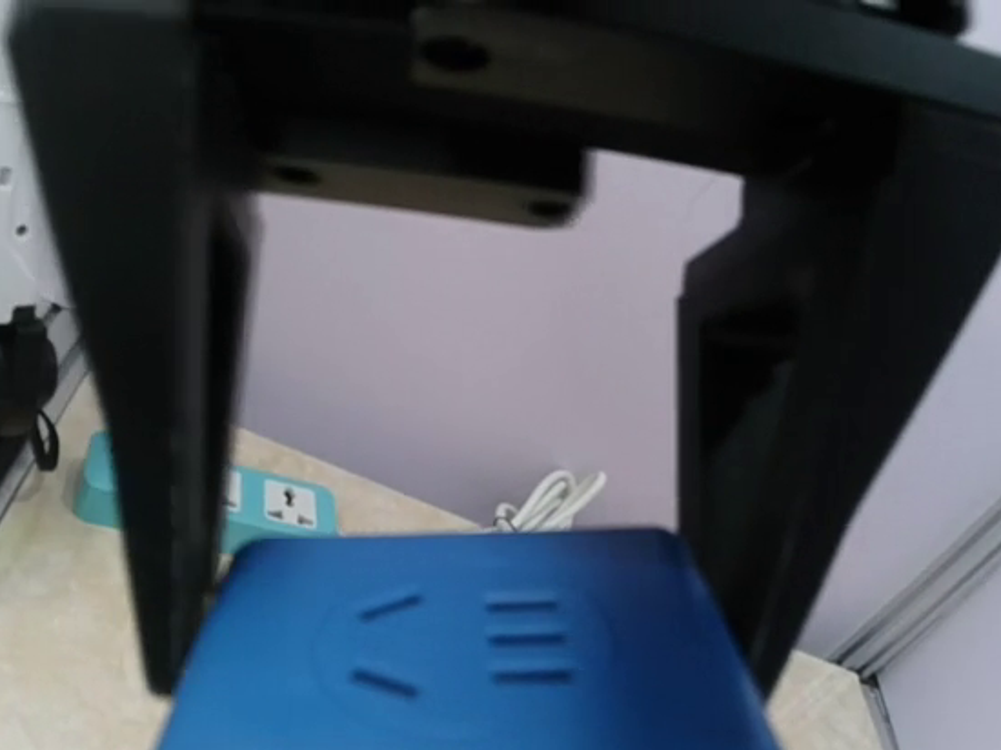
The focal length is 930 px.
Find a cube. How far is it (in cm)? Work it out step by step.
Location: (463, 727)
Edges: (177, 700), (759, 700)
Span in the image = 759 - 177 = 582 px
Actual span ≈ 5.4 cm
Depth = focal length · actual span / span in the image = 930 · 5.4 / 582 = 8.6 cm
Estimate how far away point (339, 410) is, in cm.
69.4
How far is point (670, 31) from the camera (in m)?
0.085
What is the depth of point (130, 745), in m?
0.435
